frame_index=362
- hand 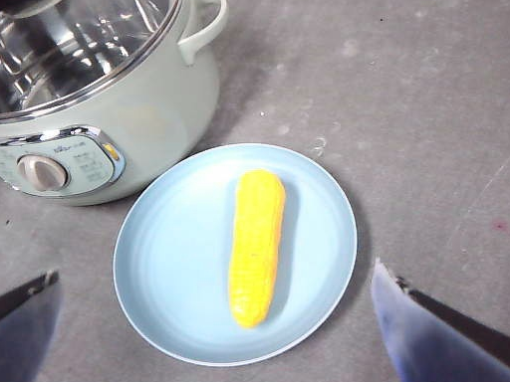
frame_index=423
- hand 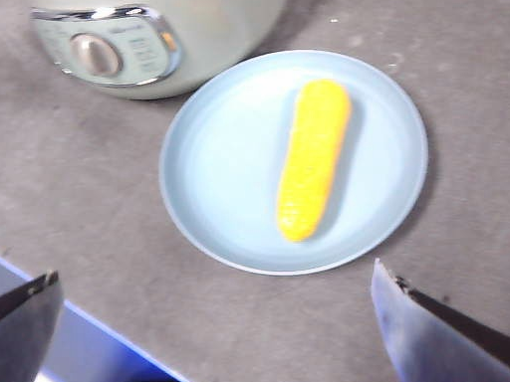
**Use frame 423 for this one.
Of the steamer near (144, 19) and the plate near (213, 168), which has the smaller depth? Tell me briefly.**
The steamer, I think.

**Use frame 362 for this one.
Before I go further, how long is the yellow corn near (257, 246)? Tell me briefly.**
It's about 12.9 centimeters long.

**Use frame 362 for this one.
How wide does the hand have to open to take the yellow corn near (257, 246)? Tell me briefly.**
Roughly 3.5 centimeters.

